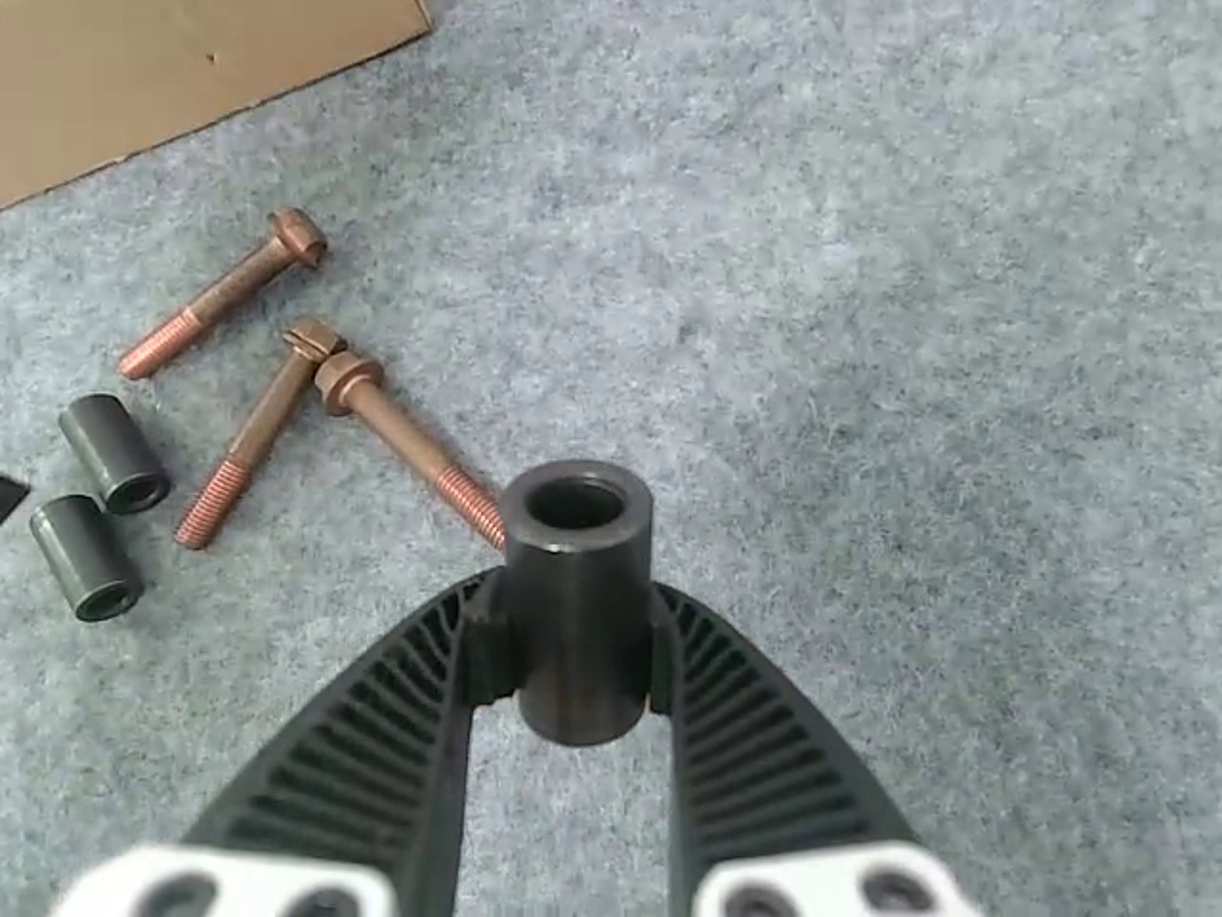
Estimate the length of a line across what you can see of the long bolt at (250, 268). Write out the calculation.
Actual span: about 6.3 cm
Edges: (146, 336), (316, 226)
Span in the image = sqrt((316 - 146)^2 + (336 - 226)^2) = 202 px
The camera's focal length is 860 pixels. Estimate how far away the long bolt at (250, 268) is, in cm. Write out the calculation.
Depth = focal length * actual span / span in the image = 860 * 6.3 / 202 = 26.8 cm
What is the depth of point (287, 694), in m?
0.235
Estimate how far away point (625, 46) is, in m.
0.280
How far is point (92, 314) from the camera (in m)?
0.285
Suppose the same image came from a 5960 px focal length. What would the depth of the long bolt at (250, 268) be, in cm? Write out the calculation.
Depth = focal length * actual span / span in the image = 5960 * 6.3 / 202 = 185.9 cm
